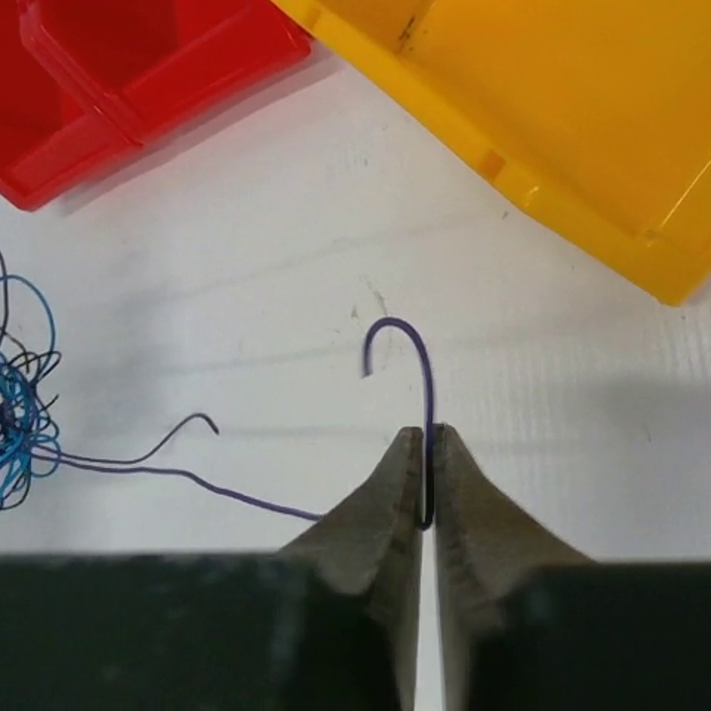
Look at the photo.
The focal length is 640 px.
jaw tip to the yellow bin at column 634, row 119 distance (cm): 16
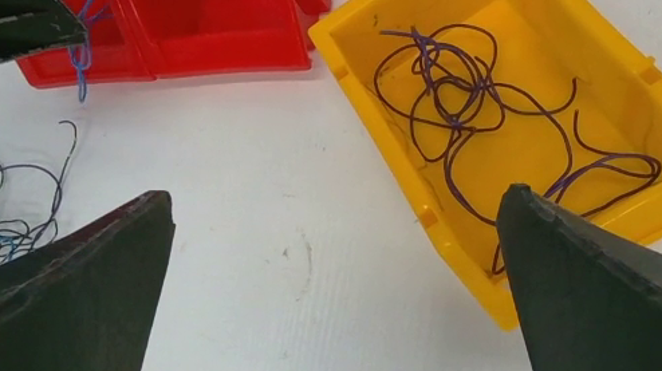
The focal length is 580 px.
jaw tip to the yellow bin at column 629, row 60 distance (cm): 17
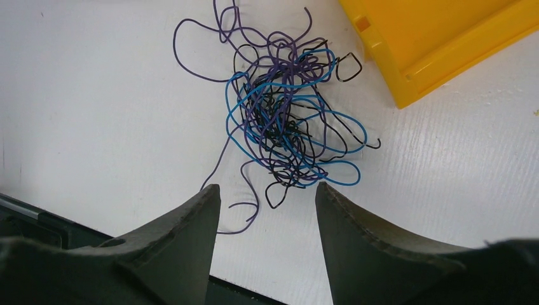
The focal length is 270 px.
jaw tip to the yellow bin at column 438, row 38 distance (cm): 19
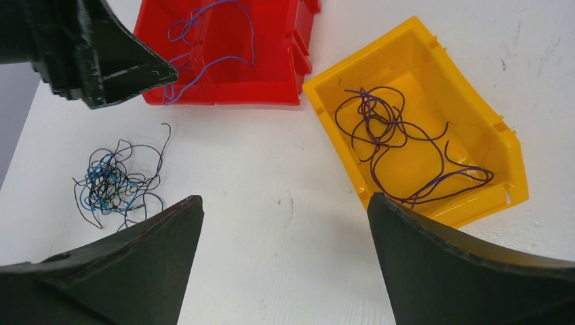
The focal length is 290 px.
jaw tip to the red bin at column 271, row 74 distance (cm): 28
